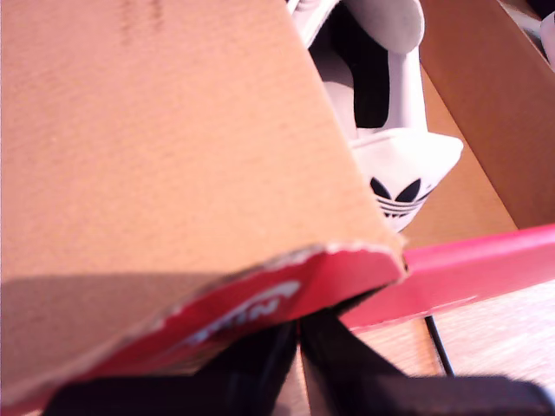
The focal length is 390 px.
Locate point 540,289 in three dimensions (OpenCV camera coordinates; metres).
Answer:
(0.179, 0.052, 0.278)

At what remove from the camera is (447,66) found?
0.333m

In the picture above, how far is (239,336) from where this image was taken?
3.83 inches

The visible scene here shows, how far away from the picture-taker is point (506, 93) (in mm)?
287

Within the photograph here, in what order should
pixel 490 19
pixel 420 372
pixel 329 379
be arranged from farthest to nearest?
pixel 490 19, pixel 420 372, pixel 329 379

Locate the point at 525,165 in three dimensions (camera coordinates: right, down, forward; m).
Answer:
(0.169, -0.036, 0.281)

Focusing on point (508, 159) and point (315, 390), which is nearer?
point (315, 390)

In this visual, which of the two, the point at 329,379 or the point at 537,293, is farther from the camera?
the point at 537,293

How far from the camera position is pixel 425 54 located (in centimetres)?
35.4

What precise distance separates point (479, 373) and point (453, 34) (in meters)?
0.260

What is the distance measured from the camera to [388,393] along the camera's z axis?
54 millimetres

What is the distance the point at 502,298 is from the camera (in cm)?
26.1

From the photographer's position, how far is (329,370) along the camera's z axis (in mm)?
80

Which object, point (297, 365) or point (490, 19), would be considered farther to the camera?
point (490, 19)

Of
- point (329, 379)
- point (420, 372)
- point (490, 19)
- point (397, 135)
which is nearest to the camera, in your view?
point (329, 379)

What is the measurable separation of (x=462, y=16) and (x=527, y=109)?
97mm

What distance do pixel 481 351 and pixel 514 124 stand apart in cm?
16.3

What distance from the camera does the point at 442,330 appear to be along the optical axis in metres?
0.231

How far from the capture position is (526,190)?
0.927 ft

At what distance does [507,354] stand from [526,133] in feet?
0.496

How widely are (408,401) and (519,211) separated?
0.283m

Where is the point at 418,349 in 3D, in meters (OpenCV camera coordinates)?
(0.073, 0.074, 0.219)
